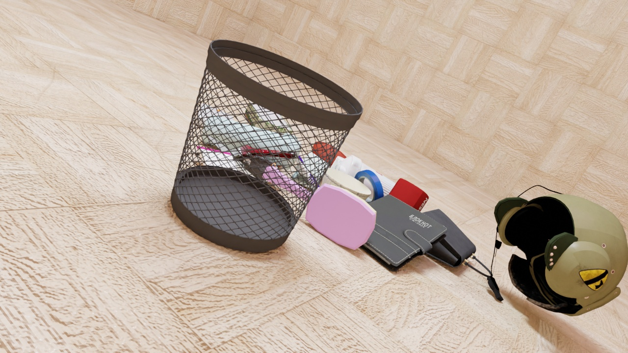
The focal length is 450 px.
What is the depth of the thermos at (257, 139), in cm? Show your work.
Edges: (203, 123), (300, 151)
Real size across the view ≈ 21.6 cm
Size in the image = √((300 - 203)² + (151 - 123)²) = 101 px
Depth = focal length × real size / size in the image = 450 × 21.6 / 101 = 96.2 cm
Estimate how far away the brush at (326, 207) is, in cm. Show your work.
Edges: (264, 172), (371, 233)
Real size across the view ≈ 22.7 cm
Size in the image = √((371 - 264)² + (233 - 172)²) = 123 px
Depth = focal length × real size / size in the image = 450 × 22.7 / 123 = 83.0 cm
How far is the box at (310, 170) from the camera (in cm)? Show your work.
Edges: (317, 155), (300, 184)
Real size across the view ≈ 8.4 cm
Size in the image = √((317 - 300)² + (184 - 155)²) = 34 px
Depth = focal length × real size / size in the image = 450 × 8.4 / 34 = 111.2 cm
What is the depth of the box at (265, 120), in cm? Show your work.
Edges: (245, 111), (292, 132)
Real size across the view ≈ 15.8 cm
Size in the image = √((292 - 245)² + (132 - 111)²) = 51 px
Depth = focal length × real size / size in the image = 450 × 15.8 / 51 = 139.4 cm
